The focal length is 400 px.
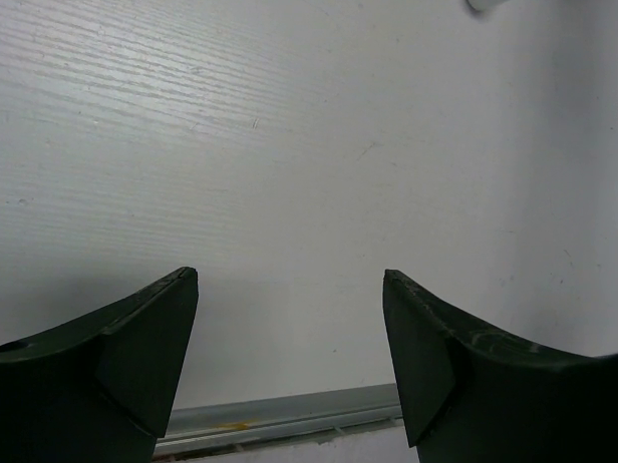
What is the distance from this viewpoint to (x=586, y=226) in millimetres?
489

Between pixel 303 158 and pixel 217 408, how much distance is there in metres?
0.192

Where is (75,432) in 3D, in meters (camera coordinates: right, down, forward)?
(-0.043, 0.037, 0.071)

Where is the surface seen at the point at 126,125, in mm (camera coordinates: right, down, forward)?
(-106, -62, 227)

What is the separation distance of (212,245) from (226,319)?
0.180ft

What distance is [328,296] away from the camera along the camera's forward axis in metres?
0.315

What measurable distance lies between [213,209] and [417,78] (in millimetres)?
201

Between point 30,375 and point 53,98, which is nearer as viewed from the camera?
point 30,375

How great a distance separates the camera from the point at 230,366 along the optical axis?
0.283 m

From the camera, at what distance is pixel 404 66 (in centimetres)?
31.7

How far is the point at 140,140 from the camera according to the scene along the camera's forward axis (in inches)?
9.15

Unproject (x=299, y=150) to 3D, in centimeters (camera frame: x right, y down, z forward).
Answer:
(-0.7, -5.8, 28.4)

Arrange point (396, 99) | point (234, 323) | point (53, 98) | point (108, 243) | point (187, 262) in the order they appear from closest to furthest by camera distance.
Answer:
point (53, 98)
point (108, 243)
point (187, 262)
point (234, 323)
point (396, 99)

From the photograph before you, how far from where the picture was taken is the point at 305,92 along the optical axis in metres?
0.279

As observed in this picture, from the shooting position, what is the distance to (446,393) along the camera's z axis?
0.082 m

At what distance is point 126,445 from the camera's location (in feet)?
0.299

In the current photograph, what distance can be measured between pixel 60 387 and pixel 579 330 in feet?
2.014

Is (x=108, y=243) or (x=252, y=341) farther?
(x=252, y=341)

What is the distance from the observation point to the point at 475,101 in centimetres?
36.2

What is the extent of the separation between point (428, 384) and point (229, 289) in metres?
0.199

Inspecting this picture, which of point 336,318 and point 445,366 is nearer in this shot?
point 445,366

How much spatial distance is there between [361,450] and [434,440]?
0.302m

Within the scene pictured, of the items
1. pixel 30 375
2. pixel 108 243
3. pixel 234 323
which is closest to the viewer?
pixel 30 375
